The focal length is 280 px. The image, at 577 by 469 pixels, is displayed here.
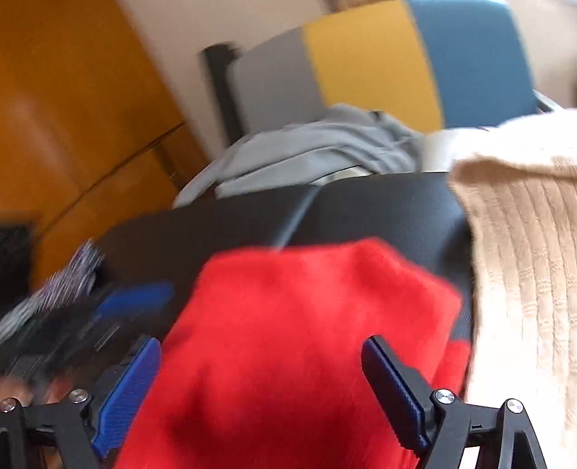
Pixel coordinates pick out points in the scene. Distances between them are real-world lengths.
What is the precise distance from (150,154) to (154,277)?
3.495 ft

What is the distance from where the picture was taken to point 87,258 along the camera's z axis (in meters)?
0.506

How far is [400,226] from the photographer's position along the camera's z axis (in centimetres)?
29.2

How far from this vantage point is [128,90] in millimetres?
1104

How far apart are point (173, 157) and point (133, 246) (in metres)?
0.967

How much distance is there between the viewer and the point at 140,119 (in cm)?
117.9

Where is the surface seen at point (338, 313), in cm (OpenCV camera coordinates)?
(3.7, 5.6, 19.4)

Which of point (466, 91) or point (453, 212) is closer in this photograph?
point (453, 212)

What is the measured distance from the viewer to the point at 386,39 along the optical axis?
665 mm

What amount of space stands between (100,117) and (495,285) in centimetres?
142.5

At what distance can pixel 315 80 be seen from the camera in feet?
2.792

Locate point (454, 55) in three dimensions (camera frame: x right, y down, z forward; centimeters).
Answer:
(50.4, -53.7, 59.4)

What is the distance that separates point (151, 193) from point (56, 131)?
0.570 metres

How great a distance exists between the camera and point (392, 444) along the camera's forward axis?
0.111 m

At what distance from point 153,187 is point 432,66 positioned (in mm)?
1274

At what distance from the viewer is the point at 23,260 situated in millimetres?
153

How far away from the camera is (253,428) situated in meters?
0.142

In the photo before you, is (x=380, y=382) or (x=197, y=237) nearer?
(x=380, y=382)

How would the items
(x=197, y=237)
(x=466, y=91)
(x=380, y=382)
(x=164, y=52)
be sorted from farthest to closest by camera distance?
(x=164, y=52) → (x=466, y=91) → (x=197, y=237) → (x=380, y=382)

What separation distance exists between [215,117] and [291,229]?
1.316m

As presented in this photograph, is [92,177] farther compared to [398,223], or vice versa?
[92,177]

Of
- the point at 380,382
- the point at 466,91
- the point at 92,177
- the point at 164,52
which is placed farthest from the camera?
the point at 164,52

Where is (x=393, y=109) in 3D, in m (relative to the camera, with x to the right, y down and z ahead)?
(0.339, -0.397, 0.779)
